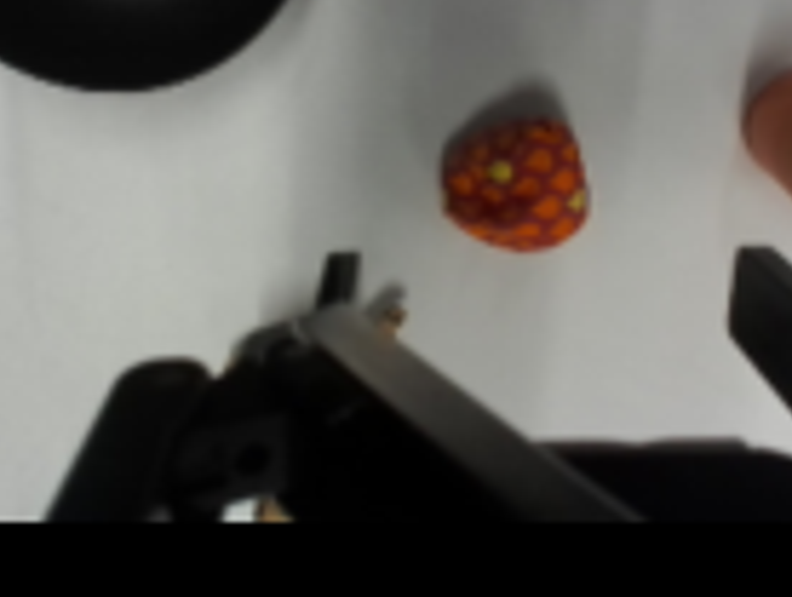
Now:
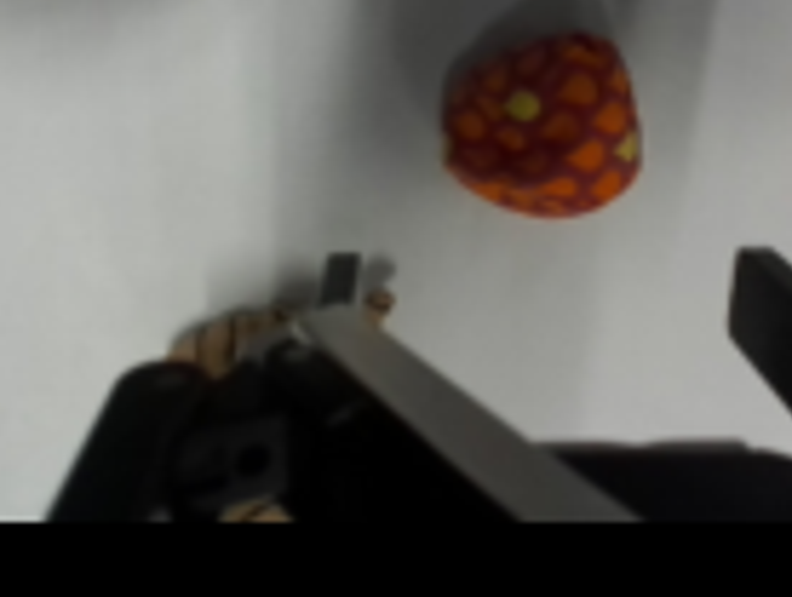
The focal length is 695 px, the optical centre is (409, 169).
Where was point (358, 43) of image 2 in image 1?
[376, 121]
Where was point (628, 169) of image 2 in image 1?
[577, 216]
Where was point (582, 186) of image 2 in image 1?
[544, 229]
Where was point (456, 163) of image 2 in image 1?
[451, 211]
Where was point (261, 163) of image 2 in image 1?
[301, 211]
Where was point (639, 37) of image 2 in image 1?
[588, 115]
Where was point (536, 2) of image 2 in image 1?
[510, 91]
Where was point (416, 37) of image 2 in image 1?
[420, 116]
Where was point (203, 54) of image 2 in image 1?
[259, 130]
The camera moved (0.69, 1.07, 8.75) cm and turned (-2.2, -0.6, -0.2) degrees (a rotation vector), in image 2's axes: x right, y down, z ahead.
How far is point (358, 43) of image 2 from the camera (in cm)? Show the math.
In image 1: (376, 121)
Lens distortion: small
Corrected for the turn = (376, 121) rotated by (2.2, 0.6, 0.2) degrees = (383, 94)
Shift in y = 94 - 43 = 51 px
Pixels from centre = 94 - 169 = -75 px
Depth = (focal length × move down - pixels from centre × move ahead) / shift = (695 × 1.07 - (-75) × 8.75) / 51 = (743.65 - (-656.25)) / 51 = 1399.9 / 51 = 27.4 cm
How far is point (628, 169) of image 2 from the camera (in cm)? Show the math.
In image 1: (577, 216)
Lens distortion: small
Corrected for the turn = (577, 216) rotated by (2.2, 0.6, 0.2) degrees = (584, 190)
Shift in x = 584 - 628 = -44 px
Pixels from centre = 584 - 409 = 175 px
Depth = (focal length × move right - pixels from centre × move ahead) / shift = (695 × 0.69 - 175 × 8.75) / (-44) = (479.55 - 1531.25) / (-44) = -1051.7 / (-44) = 23.9 cm
